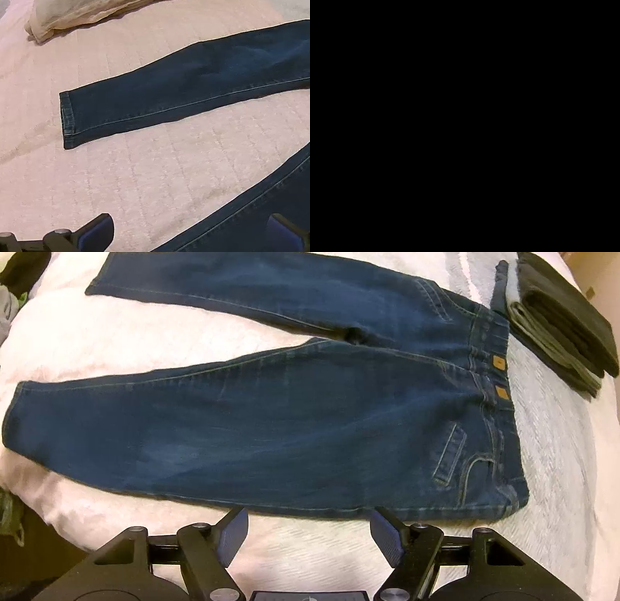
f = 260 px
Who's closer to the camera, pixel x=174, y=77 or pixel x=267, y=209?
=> Pixel x=267, y=209.
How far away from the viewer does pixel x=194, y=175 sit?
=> 37.7 cm.
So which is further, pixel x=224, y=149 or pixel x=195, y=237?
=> Pixel x=224, y=149.
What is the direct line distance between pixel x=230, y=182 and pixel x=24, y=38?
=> 75.1 cm.
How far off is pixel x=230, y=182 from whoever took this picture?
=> 35.6 cm.
